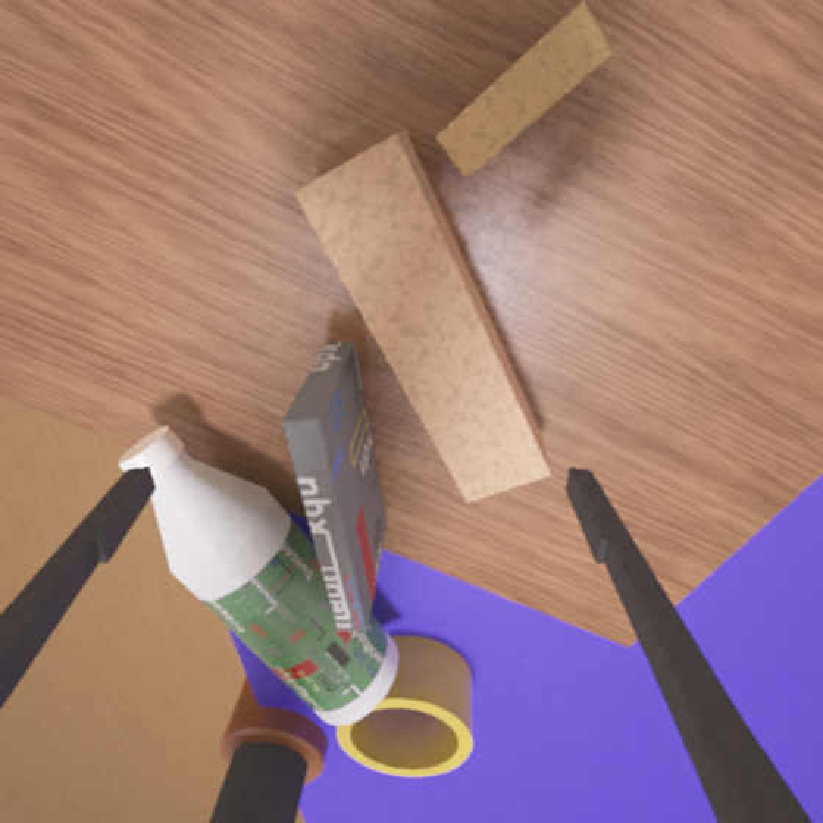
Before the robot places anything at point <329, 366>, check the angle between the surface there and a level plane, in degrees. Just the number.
90
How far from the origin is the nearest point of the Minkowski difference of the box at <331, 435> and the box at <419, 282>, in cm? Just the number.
2.2
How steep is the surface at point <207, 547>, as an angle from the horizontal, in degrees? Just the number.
34
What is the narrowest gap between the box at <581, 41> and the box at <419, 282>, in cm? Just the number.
1.2
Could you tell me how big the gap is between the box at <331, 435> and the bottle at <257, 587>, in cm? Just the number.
2.3
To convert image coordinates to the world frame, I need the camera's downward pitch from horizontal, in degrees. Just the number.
60
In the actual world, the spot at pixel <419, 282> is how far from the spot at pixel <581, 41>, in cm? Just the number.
9.8
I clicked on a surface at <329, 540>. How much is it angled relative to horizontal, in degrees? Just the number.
0
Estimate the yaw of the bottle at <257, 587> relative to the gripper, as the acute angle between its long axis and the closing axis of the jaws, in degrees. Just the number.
60
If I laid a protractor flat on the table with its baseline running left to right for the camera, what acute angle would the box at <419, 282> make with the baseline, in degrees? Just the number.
63
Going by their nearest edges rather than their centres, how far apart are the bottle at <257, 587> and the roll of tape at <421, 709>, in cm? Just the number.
1.0
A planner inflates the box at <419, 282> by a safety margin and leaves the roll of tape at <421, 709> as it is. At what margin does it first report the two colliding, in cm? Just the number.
16.0
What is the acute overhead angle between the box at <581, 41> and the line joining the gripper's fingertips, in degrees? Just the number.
41
